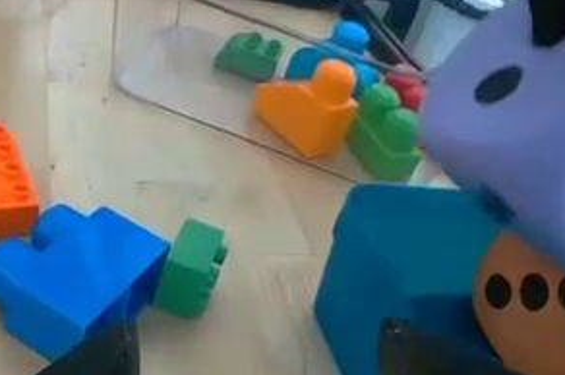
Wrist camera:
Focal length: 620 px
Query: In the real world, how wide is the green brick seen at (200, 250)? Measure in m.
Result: 0.024
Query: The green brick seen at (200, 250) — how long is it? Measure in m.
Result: 0.044
